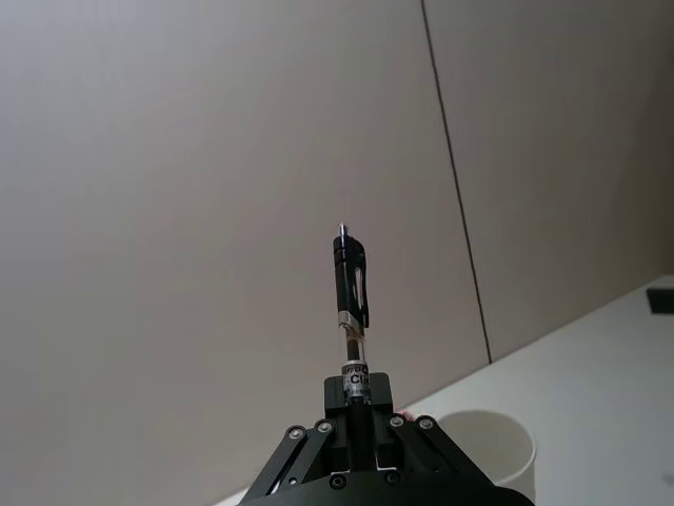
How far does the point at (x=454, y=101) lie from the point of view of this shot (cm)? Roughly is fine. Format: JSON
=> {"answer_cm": 57}
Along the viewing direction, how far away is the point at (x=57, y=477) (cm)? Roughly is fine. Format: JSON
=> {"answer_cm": 49}
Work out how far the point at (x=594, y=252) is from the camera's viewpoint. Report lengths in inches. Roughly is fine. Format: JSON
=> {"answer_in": 29}
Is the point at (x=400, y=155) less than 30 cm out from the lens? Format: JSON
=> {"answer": false}
